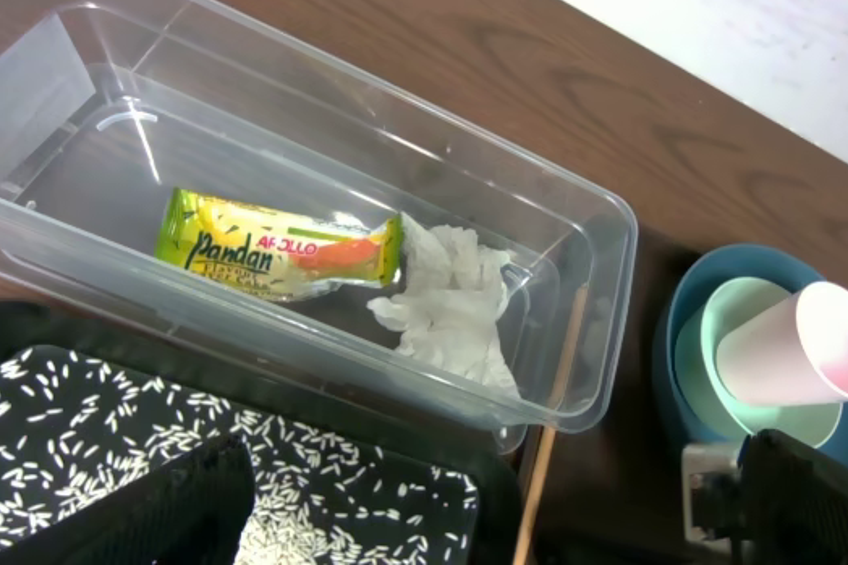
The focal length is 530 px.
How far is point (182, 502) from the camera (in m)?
0.075
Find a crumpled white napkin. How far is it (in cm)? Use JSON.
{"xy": [449, 306], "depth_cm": 29.4}
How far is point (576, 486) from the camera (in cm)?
32.4
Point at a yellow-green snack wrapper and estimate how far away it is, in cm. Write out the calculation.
Position in the image: (280, 248)
Endpoints: (159, 236), (398, 266)
Apparent span = sqrt((398 - 159)^2 + (266 - 236)^2) = 241 px
True span ≈ 12.8 cm
Depth = focal length * true span / apparent span = 530 * 12.8 / 241 = 28.1 cm
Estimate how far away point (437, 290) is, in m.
0.294
